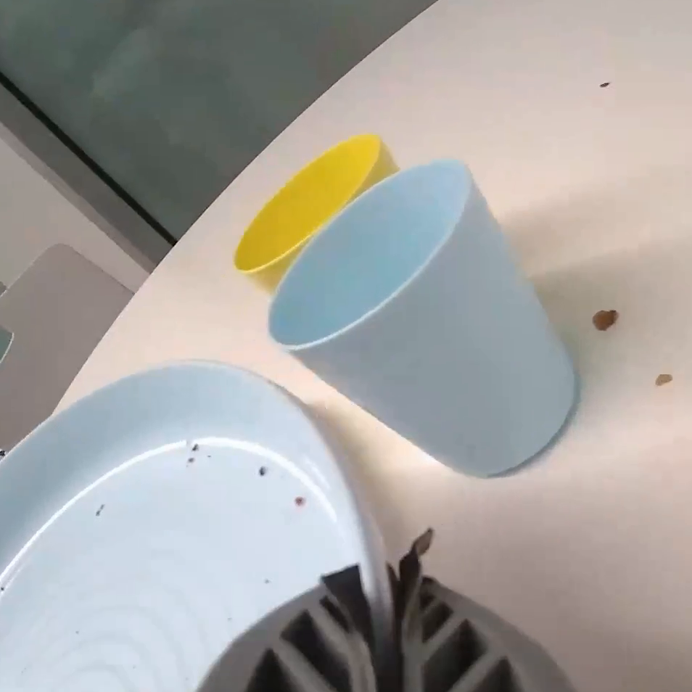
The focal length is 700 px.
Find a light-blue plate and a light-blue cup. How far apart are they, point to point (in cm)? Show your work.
Light-blue plate: pixel (88, 643), depth ≈ 20.5 cm
Light-blue cup: pixel (432, 331), depth ≈ 18.5 cm
Offset in the image plane ≈ 13.7 cm
Depth offset = 20.5 − 18.5 = 2.0 cm
Distance = √(offset in the image plane² + depth offset²) = √(13.7² + 2.0²) = 13.8 cm
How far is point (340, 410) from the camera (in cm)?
32.6
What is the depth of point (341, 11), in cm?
88.3
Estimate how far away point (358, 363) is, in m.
0.190
